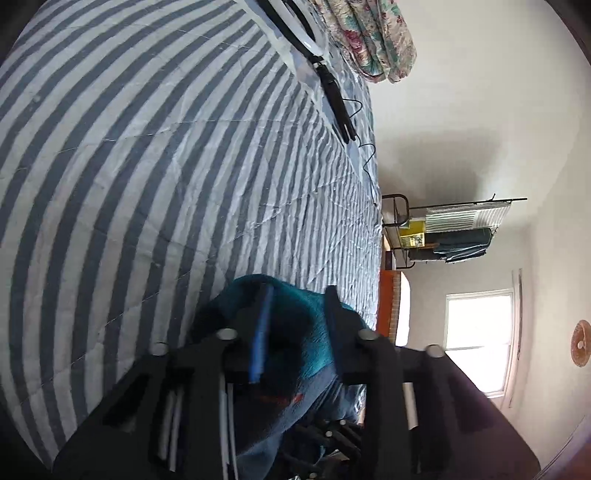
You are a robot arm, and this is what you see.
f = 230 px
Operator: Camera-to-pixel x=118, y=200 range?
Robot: 4.2 in
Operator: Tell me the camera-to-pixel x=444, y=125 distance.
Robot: 56.0 in
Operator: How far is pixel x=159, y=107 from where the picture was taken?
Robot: 5.0 in
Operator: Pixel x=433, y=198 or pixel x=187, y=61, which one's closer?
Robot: pixel x=187, y=61
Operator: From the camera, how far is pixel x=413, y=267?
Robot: 132.5 in
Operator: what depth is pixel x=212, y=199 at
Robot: 7.0 in
